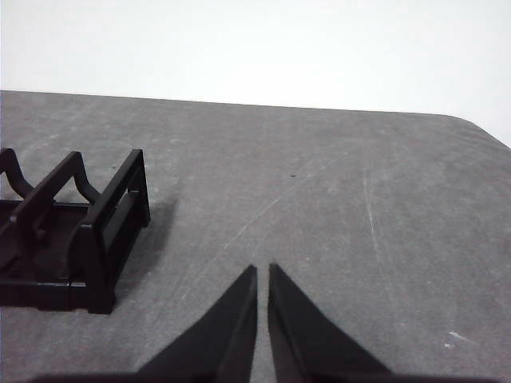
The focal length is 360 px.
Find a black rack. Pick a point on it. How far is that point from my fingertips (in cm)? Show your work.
Where the fingertips would meet: pixel (264, 276), depth ≈ 12.3 cm
Black rack: pixel (56, 274), depth ≈ 25.8 cm
Ahead = object depth - fingertip depth = 25.8 - 12.3 = 13.5 cm
Right of the fingertips ≈ -14.7 cm
Down from the fingertips ≈ 3.1 cm
Straight-line distance = √(ahead² + right² + down²) = √(13.5² + (-14.7)² + 3.1²) = 20.2 cm
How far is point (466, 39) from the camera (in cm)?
65.5
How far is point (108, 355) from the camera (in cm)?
23.4
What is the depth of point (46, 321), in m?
0.252
